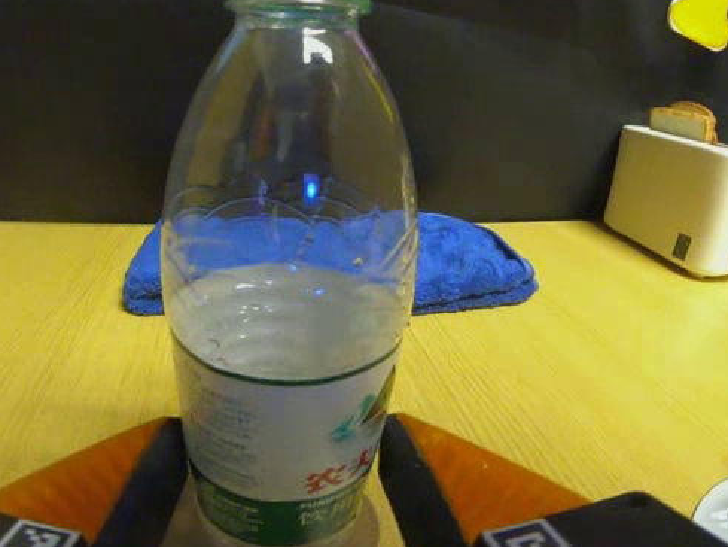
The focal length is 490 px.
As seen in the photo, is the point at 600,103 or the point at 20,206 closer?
the point at 20,206

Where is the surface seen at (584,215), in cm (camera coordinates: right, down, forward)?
(31.2, -8.0, 61.5)

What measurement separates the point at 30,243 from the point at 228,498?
0.39 m

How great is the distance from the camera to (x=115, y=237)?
1.359 ft

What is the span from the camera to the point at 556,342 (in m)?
0.34

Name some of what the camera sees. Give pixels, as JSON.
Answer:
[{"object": "uncapped clear water bottle", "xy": [288, 289]}]

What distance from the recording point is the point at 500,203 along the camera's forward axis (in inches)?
21.50

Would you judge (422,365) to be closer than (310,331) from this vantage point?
No

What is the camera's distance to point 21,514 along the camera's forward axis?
73mm

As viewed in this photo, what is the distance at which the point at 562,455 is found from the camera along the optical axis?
0.23 meters

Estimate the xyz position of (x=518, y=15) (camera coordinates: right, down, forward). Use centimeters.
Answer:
(16.5, -27.5, 38.7)

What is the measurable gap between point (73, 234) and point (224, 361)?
1.335 ft

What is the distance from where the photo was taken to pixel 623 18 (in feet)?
1.36

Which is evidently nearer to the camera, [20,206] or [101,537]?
[101,537]

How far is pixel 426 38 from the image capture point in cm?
38.0

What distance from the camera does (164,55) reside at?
0.32 m

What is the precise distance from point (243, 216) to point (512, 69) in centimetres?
44.2

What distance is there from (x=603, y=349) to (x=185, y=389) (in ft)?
1.06
